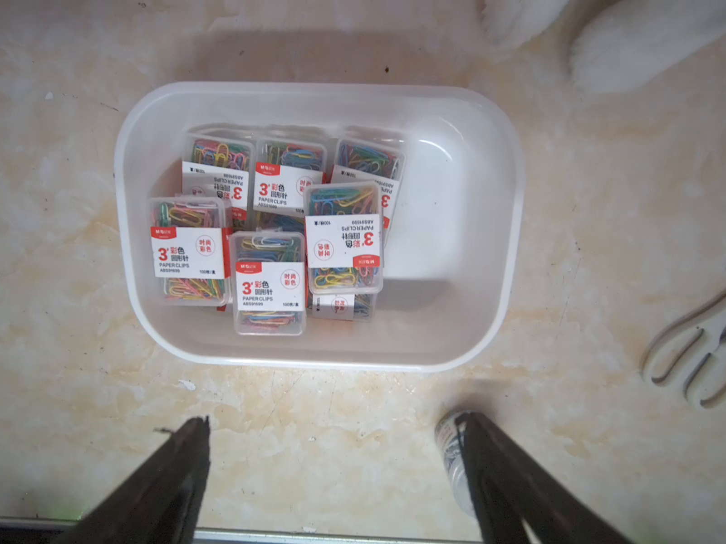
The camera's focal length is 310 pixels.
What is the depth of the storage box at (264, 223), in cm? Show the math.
Physical size ≈ 25.1 cm
Edge pixels: (118, 219), (519, 231)
Apparent size = sqrt((519 - 118)^2 + (231 - 219)^2) = 401 px
Distance = focal length * physical size / apparent size = 310 * 25.1 / 401 = 19.4 cm
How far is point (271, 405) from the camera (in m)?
0.289
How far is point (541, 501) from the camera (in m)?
0.063
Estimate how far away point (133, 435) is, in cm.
30.0
